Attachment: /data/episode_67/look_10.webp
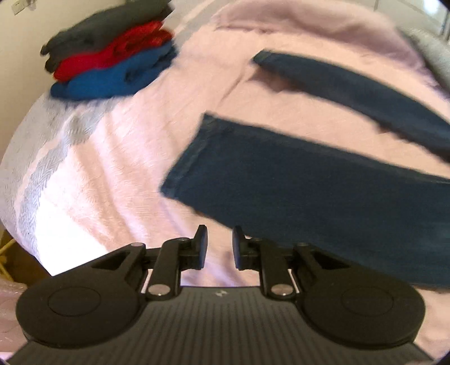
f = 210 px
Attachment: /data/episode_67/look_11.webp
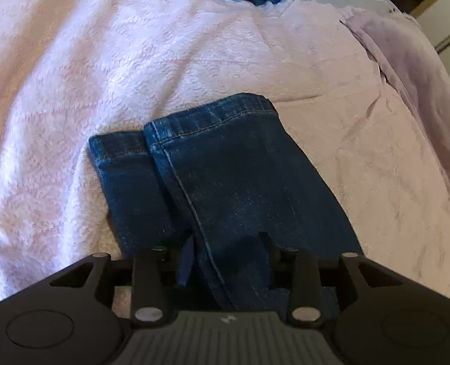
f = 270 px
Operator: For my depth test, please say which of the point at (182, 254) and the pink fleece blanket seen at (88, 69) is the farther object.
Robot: The pink fleece blanket seen at (88, 69).
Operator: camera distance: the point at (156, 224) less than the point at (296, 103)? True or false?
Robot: True.
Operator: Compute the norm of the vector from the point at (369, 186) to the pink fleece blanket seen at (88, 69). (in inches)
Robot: 11.7 inches.
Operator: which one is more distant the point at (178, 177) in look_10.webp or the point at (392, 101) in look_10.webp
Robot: The point at (392, 101) in look_10.webp.
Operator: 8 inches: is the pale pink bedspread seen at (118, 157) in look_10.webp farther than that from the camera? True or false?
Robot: True.
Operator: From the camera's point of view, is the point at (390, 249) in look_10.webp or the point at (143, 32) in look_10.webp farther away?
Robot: The point at (143, 32) in look_10.webp.
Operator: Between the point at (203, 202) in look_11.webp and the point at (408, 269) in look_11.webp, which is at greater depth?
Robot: The point at (408, 269) in look_11.webp.
